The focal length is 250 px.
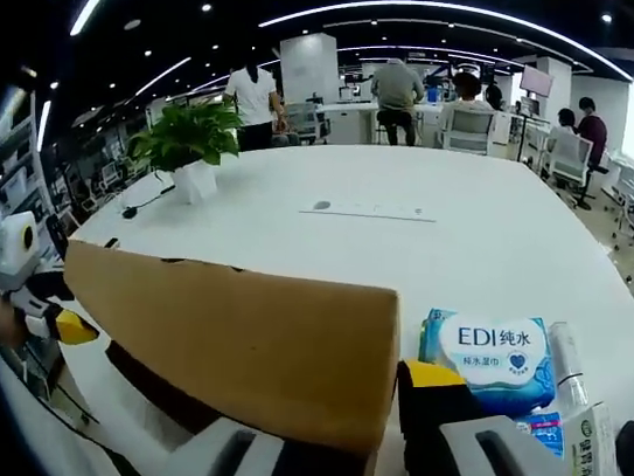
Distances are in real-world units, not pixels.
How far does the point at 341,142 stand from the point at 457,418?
3.23m

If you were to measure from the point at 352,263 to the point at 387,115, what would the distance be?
2431mm

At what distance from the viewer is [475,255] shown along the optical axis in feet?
1.11

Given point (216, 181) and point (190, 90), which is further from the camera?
point (190, 90)

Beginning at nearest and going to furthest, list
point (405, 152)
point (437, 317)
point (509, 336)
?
1. point (509, 336)
2. point (437, 317)
3. point (405, 152)

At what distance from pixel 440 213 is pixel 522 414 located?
0.41 metres

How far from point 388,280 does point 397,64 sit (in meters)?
2.52

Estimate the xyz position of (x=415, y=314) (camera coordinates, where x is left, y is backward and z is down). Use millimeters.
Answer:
(-118, -274, 93)

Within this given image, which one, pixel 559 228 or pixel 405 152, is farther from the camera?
pixel 405 152

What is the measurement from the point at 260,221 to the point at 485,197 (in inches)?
21.10

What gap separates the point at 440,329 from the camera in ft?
0.61

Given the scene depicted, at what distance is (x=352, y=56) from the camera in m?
4.80

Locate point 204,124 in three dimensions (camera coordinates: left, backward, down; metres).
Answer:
(0.327, -0.596, -0.320)

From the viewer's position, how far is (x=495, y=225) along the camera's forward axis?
39.6 centimetres

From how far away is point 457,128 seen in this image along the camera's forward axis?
1738mm

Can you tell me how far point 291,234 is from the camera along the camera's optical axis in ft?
1.52

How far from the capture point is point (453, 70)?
2.16 meters

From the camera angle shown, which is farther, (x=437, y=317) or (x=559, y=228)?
(x=559, y=228)

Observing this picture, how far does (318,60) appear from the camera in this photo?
14.068 feet

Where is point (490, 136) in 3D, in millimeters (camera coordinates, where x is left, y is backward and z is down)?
(-1507, -1662, -951)

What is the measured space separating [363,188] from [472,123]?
1.80 m

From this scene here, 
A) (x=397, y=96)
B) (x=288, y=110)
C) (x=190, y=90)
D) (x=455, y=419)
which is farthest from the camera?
(x=190, y=90)

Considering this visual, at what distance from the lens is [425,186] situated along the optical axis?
57.0cm
